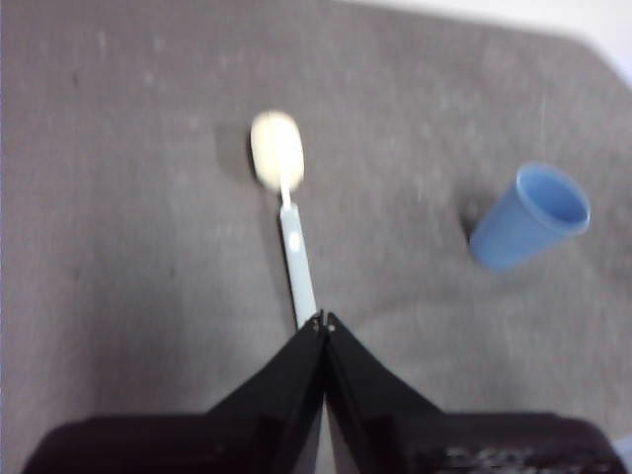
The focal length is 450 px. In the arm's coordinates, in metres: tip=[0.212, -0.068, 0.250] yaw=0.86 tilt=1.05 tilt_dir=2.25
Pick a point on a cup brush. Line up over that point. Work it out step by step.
Cup brush: at (293, 238)
Going straight down, the gripper lands: below the image
Gap right in the image ≈ 0.038 m
Gap up in the image ≈ 0.207 m
Image right, in the arm's axes = (cos(yaw), sin(yaw)) = (cos(0.86), sin(0.86)) = (0.652, 0.758)
Image up, in the arm's axes = (-sin(yaw), cos(yaw)) = (-0.758, 0.652)
Move = gap right * image right + gap up * image up = 0.038 * (0.652, 0.758) + 0.207 * (-0.758, 0.652) = (-0.132, 0.164) m
New position = tip + move = (0.212, -0.068) + (-0.132, 0.164) = (0.080, 0.096) m
Distance to move = sqrt((-0.132)^2 + 0.164^2) = 0.211 m
Lined up already (within 0.02 m)? 0.211 >= 0.02, so no
